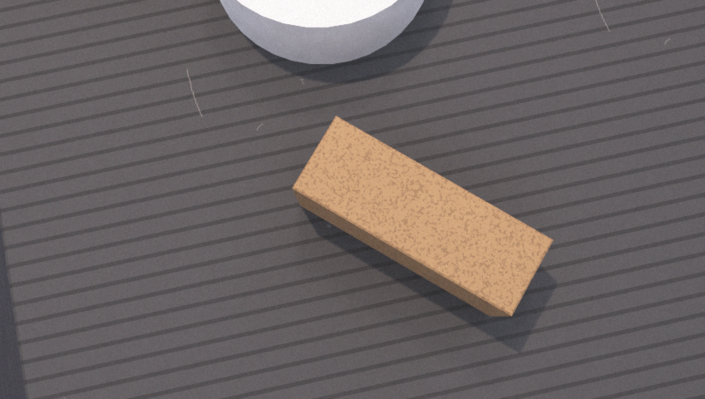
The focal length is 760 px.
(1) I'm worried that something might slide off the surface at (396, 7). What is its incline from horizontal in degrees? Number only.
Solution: 90
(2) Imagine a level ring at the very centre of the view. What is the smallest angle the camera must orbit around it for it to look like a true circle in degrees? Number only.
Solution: 9
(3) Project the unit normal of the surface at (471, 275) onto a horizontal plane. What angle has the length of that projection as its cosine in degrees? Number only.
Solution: 90
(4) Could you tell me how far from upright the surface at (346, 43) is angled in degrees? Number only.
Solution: 0
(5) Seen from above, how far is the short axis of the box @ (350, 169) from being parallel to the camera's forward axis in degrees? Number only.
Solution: 30
